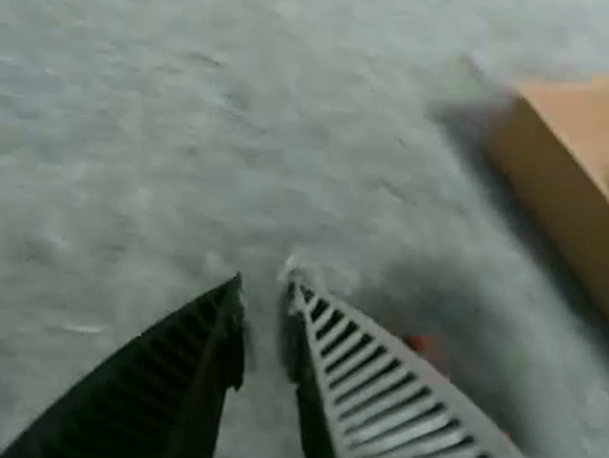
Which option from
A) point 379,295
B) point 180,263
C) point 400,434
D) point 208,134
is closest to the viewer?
point 400,434

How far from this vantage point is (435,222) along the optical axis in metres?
0.308

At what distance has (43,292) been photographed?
0.224 meters

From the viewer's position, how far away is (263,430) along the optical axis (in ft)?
0.725

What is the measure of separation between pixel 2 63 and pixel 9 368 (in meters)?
0.144

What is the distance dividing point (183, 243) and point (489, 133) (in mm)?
179

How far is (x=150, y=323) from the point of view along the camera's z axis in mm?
230

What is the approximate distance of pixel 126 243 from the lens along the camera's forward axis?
247 mm

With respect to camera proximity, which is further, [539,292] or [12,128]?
[539,292]

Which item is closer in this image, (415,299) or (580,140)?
(415,299)

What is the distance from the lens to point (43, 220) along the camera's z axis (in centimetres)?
24.1

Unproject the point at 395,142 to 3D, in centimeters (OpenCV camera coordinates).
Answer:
(4.6, -4.4, 33.5)

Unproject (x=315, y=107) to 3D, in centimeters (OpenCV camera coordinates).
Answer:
(0.6, -6.1, 33.3)

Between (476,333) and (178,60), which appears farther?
(178,60)

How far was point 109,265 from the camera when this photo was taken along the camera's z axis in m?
0.238

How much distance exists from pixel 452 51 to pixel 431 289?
19.0cm

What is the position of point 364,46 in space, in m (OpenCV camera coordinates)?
(0.035, -0.105, 0.383)

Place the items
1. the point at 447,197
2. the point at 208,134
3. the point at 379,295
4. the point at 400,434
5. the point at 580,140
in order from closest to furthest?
the point at 400,434, the point at 379,295, the point at 208,134, the point at 447,197, the point at 580,140

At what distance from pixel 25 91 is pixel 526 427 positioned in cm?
24.0

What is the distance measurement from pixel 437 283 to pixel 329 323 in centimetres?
18.4

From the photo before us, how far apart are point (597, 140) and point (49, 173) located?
303mm

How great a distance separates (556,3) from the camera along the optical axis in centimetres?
50.1

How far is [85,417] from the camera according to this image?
90 mm
